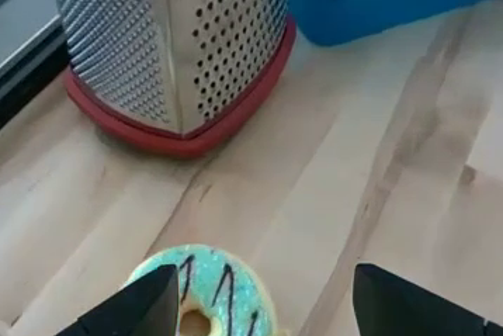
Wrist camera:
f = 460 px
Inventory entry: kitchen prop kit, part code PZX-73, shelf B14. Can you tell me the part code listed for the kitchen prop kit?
The part code listed for the kitchen prop kit is PZX-73.
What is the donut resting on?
The wooden surface.
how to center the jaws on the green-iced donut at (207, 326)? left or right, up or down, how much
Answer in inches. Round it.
left: 1 in and down: 3 in
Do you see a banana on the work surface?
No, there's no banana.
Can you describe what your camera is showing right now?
A donut with pale green icing and dark drizzle sits near the black gripper fingers on a wooden surface, with a metal grater with a red base and a blue object behind it.
